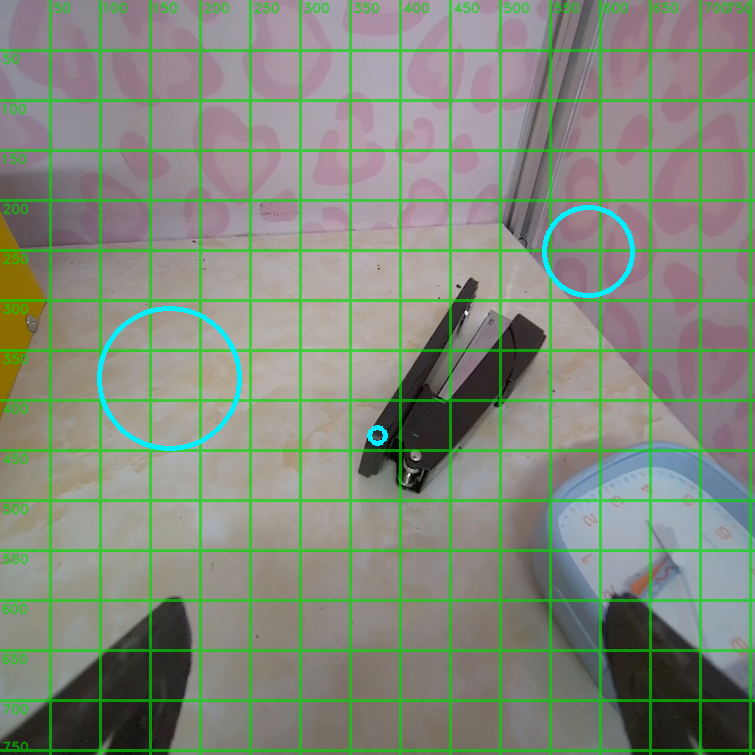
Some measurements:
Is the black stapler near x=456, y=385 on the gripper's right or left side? right
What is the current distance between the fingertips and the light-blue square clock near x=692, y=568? 13.5 cm
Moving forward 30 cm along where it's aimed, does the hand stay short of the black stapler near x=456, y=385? no
